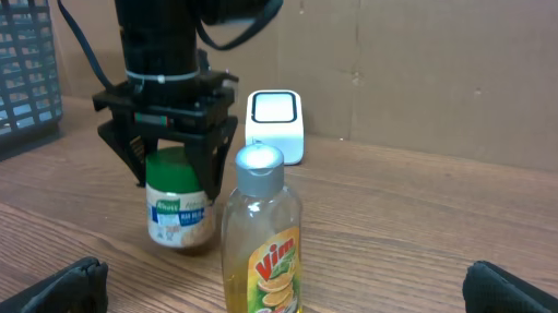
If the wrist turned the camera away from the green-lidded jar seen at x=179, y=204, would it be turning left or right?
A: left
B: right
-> B
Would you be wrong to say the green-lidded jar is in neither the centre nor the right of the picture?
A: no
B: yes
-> A
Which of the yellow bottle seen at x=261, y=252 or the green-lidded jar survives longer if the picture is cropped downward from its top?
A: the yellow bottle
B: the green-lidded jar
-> A
